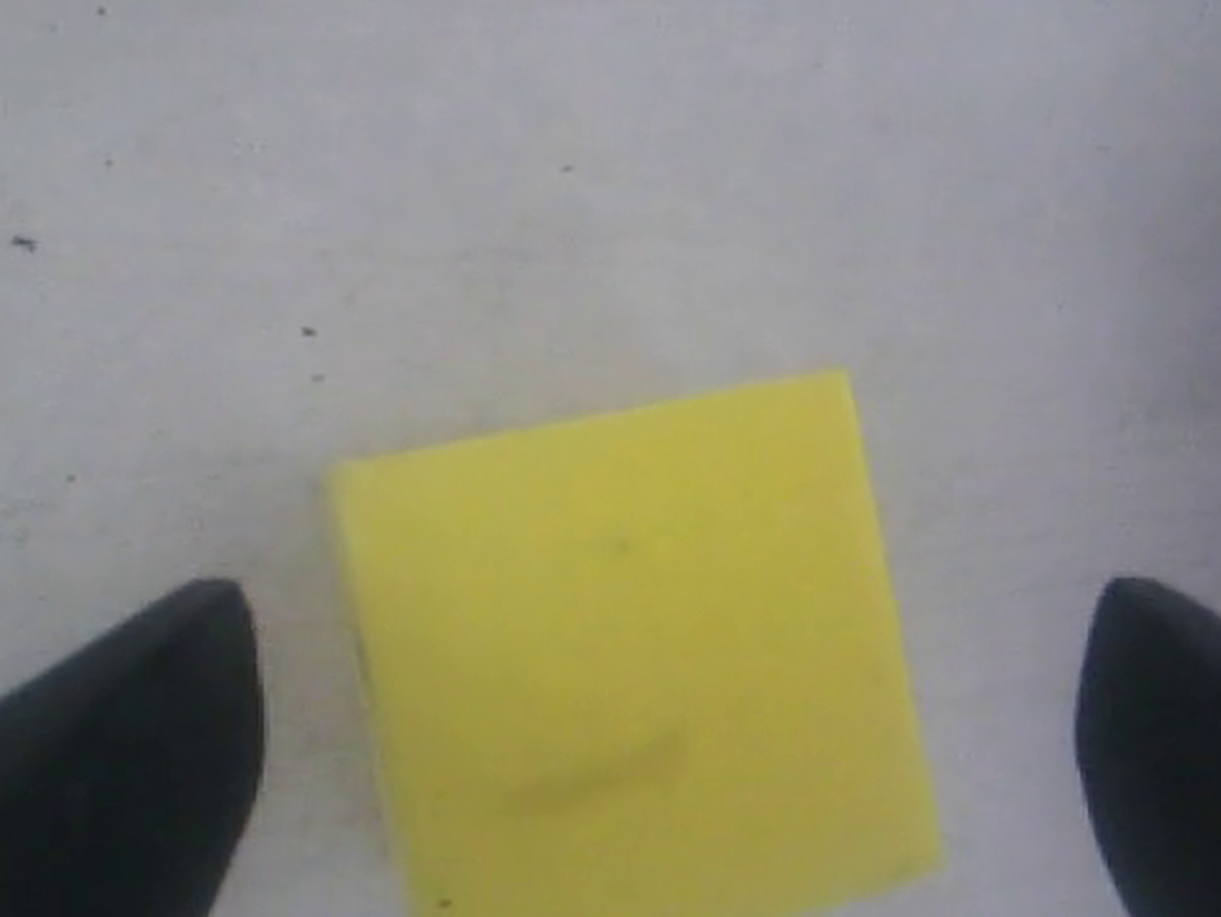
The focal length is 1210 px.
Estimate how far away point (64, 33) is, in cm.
17.5
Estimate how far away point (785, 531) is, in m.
0.136
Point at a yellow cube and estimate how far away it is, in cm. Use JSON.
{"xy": [646, 719], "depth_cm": 13.0}
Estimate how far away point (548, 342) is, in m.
0.193
